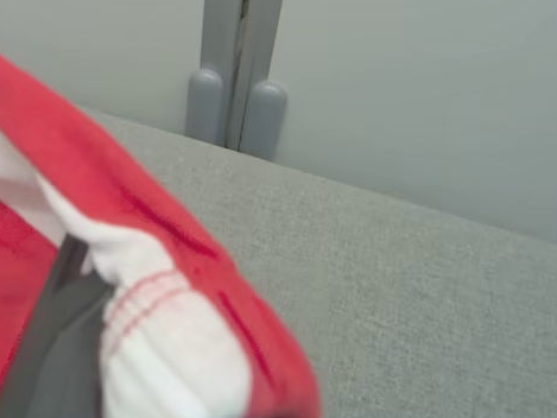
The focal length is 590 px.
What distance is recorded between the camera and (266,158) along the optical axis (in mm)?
712

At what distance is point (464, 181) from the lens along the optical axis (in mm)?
680

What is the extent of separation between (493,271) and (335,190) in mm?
88

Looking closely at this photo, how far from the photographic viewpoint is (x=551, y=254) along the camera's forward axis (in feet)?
1.193

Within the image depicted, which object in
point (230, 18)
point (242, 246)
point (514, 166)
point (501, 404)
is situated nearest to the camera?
point (501, 404)

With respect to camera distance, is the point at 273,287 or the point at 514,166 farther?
the point at 514,166

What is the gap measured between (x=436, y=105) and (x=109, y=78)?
35.3 cm

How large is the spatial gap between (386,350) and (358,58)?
37.6cm

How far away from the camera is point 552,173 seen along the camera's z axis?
2.136 ft

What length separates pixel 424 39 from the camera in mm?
577

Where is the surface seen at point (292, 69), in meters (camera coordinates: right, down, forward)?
(0.015, -0.145, 0.630)

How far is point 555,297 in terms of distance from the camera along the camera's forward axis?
34.0 cm

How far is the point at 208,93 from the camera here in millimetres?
660

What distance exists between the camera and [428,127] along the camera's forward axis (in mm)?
644

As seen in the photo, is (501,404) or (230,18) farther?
(230,18)

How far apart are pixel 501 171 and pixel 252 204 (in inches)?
15.38

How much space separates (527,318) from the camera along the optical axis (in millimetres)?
325

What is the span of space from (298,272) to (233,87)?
0.393 metres

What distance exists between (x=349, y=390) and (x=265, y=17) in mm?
419

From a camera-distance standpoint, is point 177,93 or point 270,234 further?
point 177,93

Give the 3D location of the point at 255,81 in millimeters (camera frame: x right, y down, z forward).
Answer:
(-23, -138, 650)

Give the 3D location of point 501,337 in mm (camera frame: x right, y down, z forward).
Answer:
(97, 58, 313)

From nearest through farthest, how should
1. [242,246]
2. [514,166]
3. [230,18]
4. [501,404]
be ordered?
1. [501,404]
2. [242,246]
3. [230,18]
4. [514,166]
